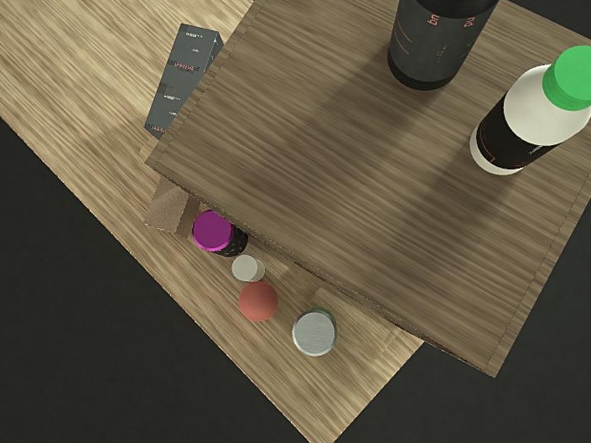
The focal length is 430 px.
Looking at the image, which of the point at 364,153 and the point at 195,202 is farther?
the point at 195,202

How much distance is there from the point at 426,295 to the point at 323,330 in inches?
13.23

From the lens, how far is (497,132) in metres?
0.274

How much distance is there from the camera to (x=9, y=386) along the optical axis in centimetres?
171.9

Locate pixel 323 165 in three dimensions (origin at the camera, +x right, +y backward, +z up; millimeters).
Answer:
(21, -332, 43)

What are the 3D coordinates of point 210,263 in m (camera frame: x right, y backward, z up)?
(-0.153, -0.779, -0.076)

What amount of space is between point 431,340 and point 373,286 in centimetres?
19.3

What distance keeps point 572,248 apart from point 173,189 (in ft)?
5.110

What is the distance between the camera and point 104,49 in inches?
34.17

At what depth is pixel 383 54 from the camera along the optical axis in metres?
0.343

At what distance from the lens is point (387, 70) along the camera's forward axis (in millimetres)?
340

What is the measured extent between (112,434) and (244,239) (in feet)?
4.408

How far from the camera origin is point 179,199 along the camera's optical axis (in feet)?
2.411

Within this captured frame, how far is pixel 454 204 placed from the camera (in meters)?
0.319

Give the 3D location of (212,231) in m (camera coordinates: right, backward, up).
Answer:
(-0.127, -0.662, -0.016)

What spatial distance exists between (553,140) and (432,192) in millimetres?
92

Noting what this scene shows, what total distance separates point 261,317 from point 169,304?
1.122 m

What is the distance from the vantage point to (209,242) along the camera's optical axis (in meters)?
0.660

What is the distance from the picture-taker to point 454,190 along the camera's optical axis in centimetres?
32.0
